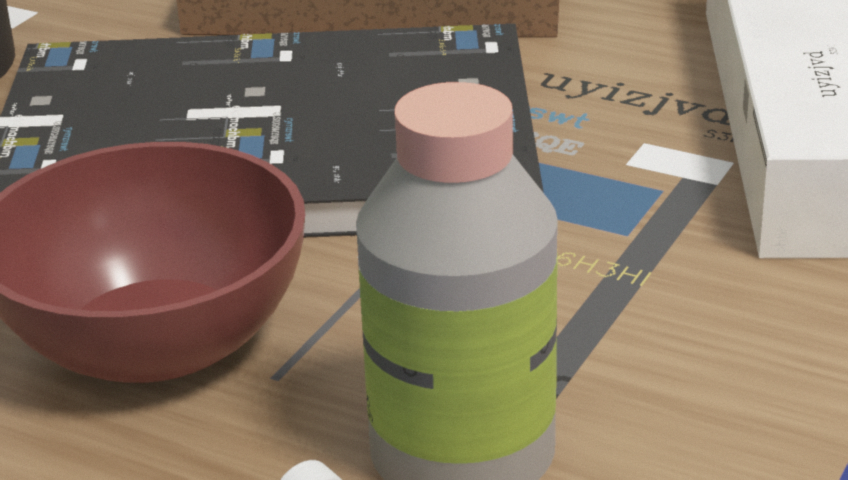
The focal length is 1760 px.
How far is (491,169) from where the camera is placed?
0.44 metres

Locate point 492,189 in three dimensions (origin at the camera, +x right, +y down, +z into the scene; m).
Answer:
(0.017, -0.013, 0.446)

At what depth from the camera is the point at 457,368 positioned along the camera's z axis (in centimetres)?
45.9

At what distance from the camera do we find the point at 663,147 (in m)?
0.65

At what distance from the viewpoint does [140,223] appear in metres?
0.58

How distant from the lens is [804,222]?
1.888ft

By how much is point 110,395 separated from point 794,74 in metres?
0.26

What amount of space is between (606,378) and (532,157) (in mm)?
113

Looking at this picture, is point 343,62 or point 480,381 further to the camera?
point 343,62

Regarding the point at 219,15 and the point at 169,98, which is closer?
the point at 169,98

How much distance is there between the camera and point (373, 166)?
2.021ft

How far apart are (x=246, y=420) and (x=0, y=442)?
0.236ft

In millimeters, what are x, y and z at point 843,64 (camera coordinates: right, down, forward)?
(148, -62, 617)

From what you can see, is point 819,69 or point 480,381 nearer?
point 480,381

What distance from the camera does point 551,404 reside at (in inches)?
19.14

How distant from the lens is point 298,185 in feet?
1.99

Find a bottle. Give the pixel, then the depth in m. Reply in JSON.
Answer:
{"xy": [458, 297], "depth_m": 0.447}

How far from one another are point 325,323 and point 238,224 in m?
0.04
